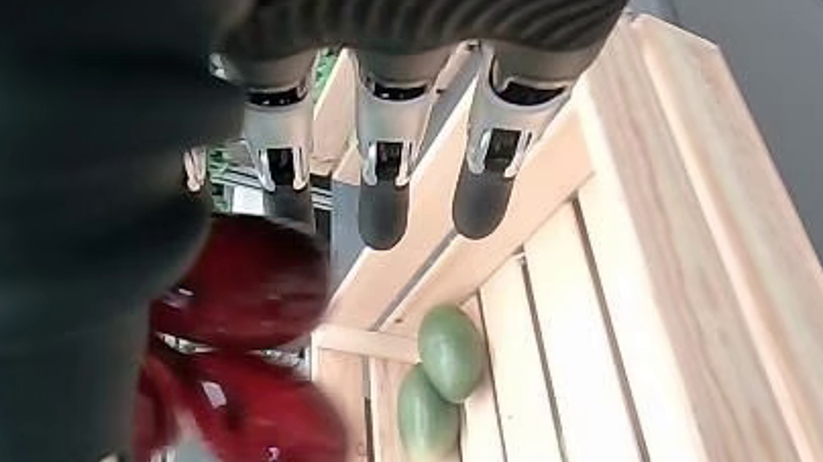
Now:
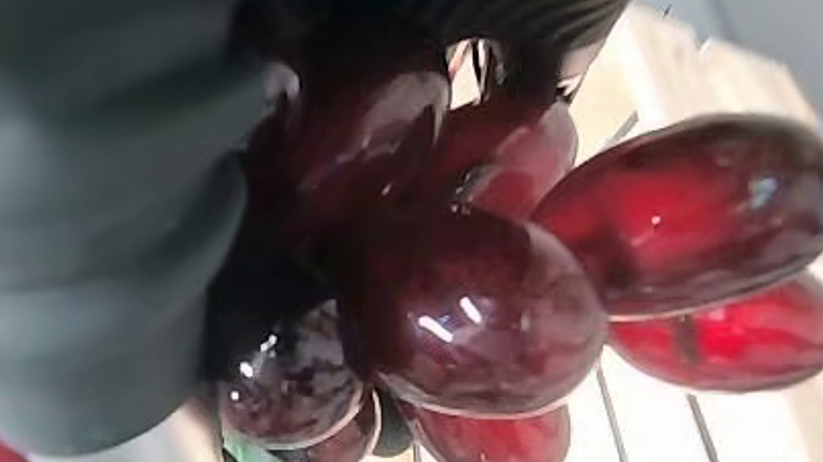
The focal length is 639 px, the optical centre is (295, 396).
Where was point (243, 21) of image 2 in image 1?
on the gripper
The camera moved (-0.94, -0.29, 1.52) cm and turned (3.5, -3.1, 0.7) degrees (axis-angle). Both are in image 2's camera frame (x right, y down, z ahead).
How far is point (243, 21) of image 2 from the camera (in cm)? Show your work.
Same point in image 1: it moves with the camera, so can't triangulate
Estimated depth ≈ 5.3 cm
